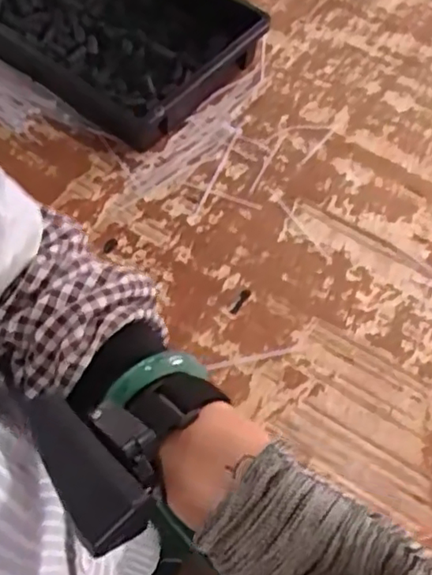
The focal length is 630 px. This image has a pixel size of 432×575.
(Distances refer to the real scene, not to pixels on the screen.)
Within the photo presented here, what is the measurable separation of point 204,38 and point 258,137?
172 mm

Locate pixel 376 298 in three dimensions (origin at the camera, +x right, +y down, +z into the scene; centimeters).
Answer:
(17.1, 1.2, 67.4)

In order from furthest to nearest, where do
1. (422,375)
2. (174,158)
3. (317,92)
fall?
(317,92) > (174,158) > (422,375)

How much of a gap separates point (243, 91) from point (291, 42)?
0.12m

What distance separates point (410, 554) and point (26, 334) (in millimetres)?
206

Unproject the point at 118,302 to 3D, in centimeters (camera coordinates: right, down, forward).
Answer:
(-5.1, 0.8, 32.9)

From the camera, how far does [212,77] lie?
2.701 ft

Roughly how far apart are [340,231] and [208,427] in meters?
0.48

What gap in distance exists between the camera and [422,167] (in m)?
0.78

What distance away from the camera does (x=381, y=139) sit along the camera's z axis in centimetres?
80.8

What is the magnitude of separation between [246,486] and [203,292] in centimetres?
40.7

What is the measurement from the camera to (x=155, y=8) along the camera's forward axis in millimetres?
899

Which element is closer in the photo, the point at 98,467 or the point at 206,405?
the point at 98,467

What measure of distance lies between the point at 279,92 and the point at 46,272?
0.61m

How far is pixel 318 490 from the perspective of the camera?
261 mm

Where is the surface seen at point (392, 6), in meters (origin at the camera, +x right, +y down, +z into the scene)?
(0.258, -0.409, 0.959)

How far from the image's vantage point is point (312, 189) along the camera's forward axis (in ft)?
2.48

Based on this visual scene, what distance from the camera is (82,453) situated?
0.888 ft

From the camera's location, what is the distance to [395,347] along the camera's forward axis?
63.8 cm

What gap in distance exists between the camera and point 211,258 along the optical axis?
68.9 cm

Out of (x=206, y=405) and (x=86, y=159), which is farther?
(x=86, y=159)

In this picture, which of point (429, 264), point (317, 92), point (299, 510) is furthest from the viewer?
point (317, 92)

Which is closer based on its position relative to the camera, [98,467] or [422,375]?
[98,467]
